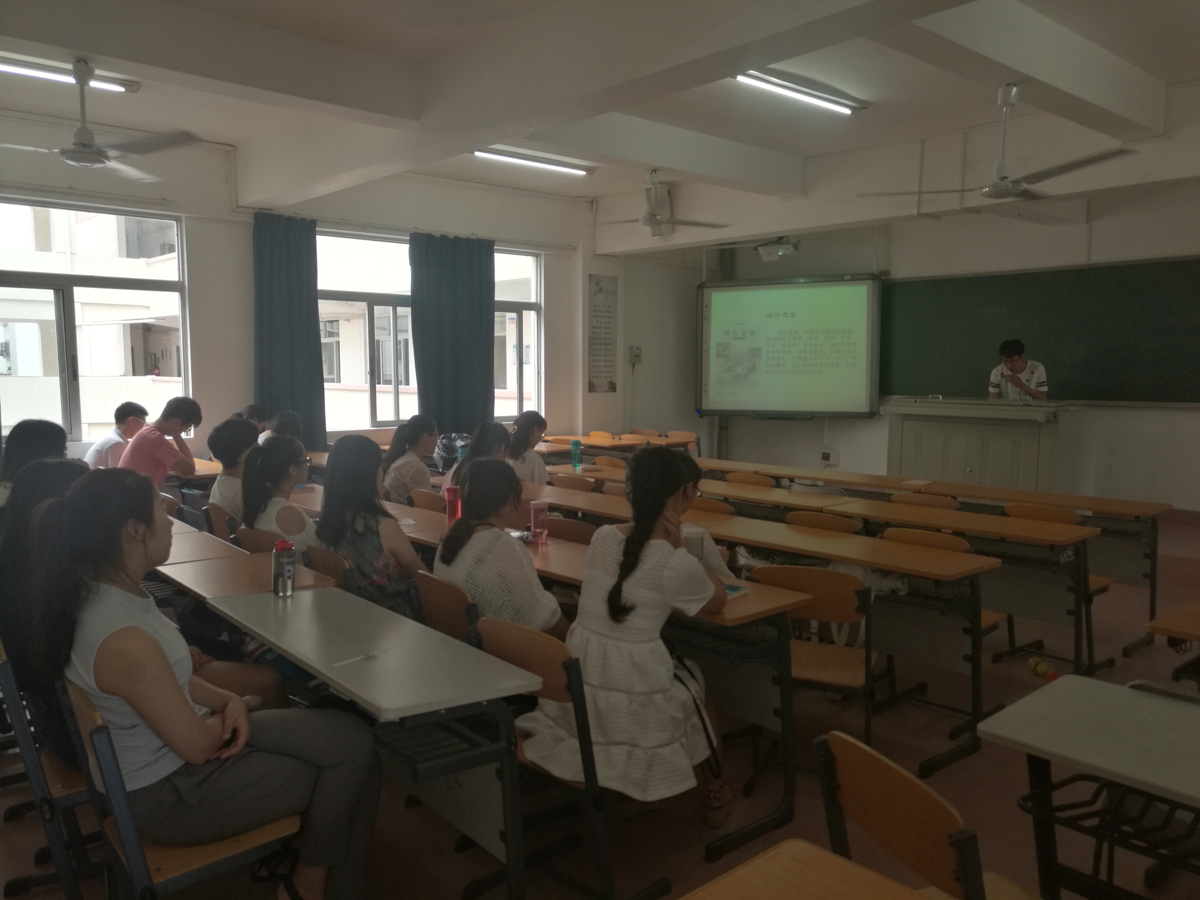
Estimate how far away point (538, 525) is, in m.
3.915
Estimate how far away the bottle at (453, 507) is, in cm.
425.3
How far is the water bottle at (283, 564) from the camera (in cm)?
301.2
